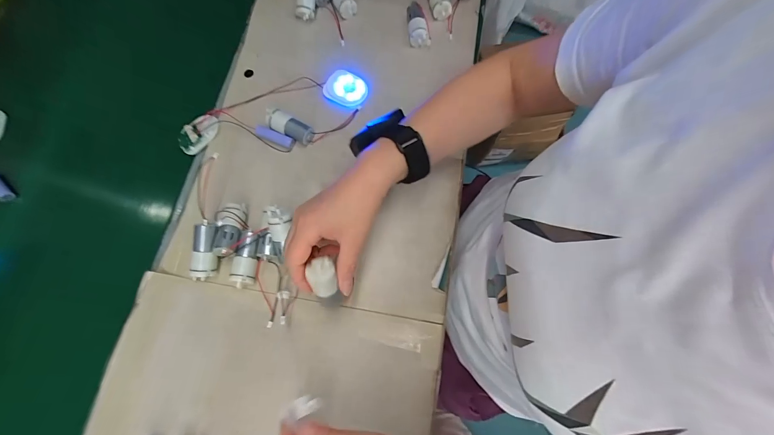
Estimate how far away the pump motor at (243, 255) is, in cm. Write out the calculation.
Edges: (248, 229), (241, 288)
Actual size ≈ 6.6 cm
Size in the image = √((248 - 241)² + (288 - 229)²) = 59 px
Focal length ≈ 330 px
Distance from the camera = focal length × actual size / size in the image = 330 × 6.6 / 59 = 36.9 cm
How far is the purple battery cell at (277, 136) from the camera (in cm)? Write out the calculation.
Edges: (255, 128), (293, 146)
Actual size ≈ 5.5 cm
Size in the image = √((293 - 255)² + (146 - 128)²) = 42 px
Distance from the camera = focal length × actual size / size in the image = 330 × 5.5 / 42 = 43.2 cm
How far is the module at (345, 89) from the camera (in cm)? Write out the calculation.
Edges: (327, 79), (365, 98)
Actual size ≈ 5.9 cm
Size in the image = √((365 - 327)² + (98 - 79)²) = 42 px
Distance from the camera = focal length × actual size / size in the image = 330 × 5.9 / 42 = 46.4 cm
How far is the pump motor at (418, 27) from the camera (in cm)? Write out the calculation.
Edges: (413, 1), (421, 47)
Actual size ≈ 6.7 cm
Size in the image = √((421 - 413)² + (47 - 1)²) = 47 px
Distance from the camera = focal length × actual size / size in the image = 330 × 6.7 / 47 = 47.0 cm
